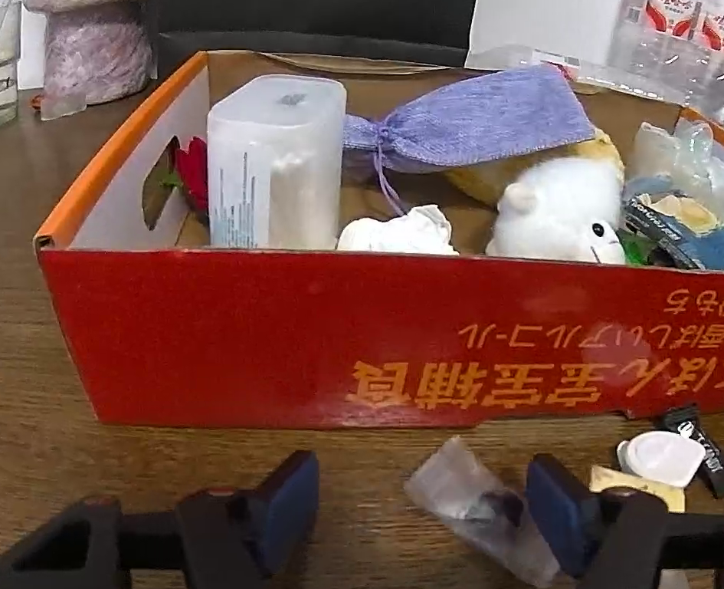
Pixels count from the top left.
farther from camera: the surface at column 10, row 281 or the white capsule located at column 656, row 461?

Farther: the surface at column 10, row 281

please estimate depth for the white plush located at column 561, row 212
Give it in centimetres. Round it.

24 cm from the camera.

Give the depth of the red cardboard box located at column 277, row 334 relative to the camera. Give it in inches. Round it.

Estimated at 6 in.

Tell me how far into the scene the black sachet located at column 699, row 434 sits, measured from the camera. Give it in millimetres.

The depth is 182 mm.

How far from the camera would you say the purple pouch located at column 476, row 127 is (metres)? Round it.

Depth: 0.29 m.

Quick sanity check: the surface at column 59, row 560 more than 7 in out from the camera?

no

